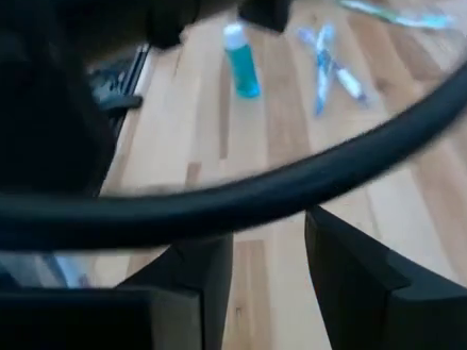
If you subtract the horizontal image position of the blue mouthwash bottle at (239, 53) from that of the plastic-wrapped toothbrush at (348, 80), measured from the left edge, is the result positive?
yes

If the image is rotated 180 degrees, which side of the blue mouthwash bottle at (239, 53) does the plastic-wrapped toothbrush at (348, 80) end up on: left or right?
left

